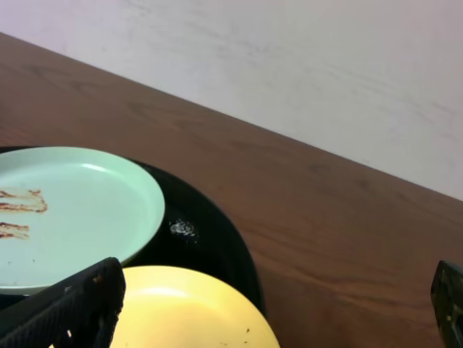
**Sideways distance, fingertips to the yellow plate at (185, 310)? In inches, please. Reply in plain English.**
The TCP must translate sideways to align with the yellow plate at (185, 310), by 3 inches to the left.

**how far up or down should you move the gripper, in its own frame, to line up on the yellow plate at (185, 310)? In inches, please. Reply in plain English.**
The up/down move of the end effector in its own frame that lines it up with the yellow plate at (185, 310) is 5 inches down.

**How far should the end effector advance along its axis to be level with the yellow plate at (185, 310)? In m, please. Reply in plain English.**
In the pointing direction, the distance still to close between the jaws and the yellow plate at (185, 310) is 0.10 metres.

